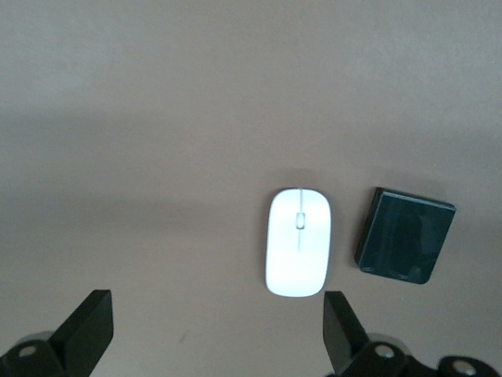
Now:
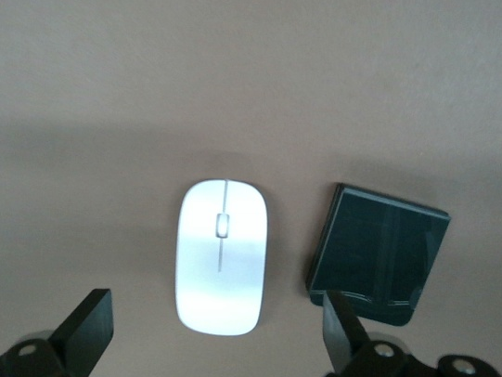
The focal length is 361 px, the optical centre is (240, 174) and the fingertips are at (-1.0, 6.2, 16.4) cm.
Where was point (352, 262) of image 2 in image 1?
[387, 242]
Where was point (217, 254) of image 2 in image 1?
[297, 241]
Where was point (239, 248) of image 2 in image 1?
[312, 236]
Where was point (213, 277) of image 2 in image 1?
[293, 256]
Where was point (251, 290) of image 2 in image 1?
[320, 264]
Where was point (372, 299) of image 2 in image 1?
[401, 266]
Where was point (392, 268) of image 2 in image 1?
[414, 246]
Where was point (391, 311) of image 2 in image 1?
[414, 274]
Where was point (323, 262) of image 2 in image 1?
[368, 242]
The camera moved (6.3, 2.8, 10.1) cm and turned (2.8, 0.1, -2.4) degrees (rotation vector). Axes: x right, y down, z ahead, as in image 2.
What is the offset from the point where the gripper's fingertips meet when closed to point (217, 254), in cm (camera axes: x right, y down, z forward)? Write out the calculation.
In image 1: (297, 241)
Lens distortion: small
Without the rotation = (297, 241) rotated by (-2.8, -0.1, 2.4) degrees = (294, 262)
Parallax in x = 294 - 217 = 77 px
Pixels from centre = 294 - 240 = 54 px
Depth = (focal length · move right - pixels from centre · move ahead) / parallax = (361 · 6.3 - 54 · 10.1) / 77 = (2274.3 - 545.4) / 77 = 1728.9 / 77 = 22.5 cm
Right of the camera = (x - centre x) · depth / focal length = (217 - 240) · 22.5 / 361 = -1.4 cm
Down from the camera = (y - centre y) · depth / focal length = (254 - 174) · 22.5 / 361 = 5.0 cm
Offset = (right, down, depth) - fingertips = (-1.4, 5.0, 22.5) - (-1.0, 6.2, 16.4) = (-0.4, -1.2, 6.1) cm
Would closing now pinch that exact spot? no
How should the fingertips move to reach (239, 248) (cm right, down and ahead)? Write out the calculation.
In image 1: (312, 236)
Lens distortion: small
Without the rotation = (312, 236) rotated by (-2.8, -0.1, 2.4) degrees = (309, 257)
Parallax in x = 309 - 239 = 70 px
Pixels from centre = 309 - 240 = 69 px
Depth = (focal length · move right - pixels from centre · move ahead) / parallax = (361 · 6.3 - 69 · 10.1) / 70 = (2274.3 - 696.9) / 70 = 1577.4 / 70 = 22.5 cm
Right of the camera = (x - centre x) · depth / focal length = (239 - 240) · 22.5 / 361 = -0.1 cm
Down from the camera = (y - centre y) · depth / focal length = (248 - 174) · 22.5 / 361 = 4.6 cm
Offset = (right, down, depth) - fingertips = (-0.1, 4.6, 22.5) - (-1.0, 6.2, 16.4) = (0.9, -1.6, 6.1) cm
Would closing now pinch that exact spot? no
